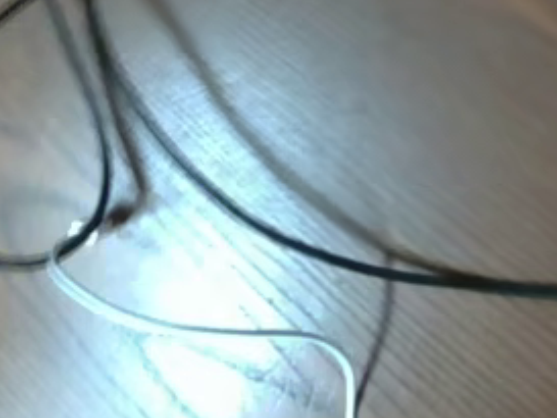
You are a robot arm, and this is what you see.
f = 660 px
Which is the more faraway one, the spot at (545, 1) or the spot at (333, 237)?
the spot at (333, 237)

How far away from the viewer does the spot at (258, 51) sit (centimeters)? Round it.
approx. 27 centimetres

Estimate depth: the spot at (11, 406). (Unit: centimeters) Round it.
approx. 38 centimetres

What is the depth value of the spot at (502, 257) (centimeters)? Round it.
approx. 26 centimetres

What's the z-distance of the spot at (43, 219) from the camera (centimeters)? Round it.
approx. 33 centimetres

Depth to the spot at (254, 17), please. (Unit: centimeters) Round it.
approx. 27 centimetres

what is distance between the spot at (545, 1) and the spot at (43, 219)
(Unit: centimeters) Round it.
approx. 25 centimetres

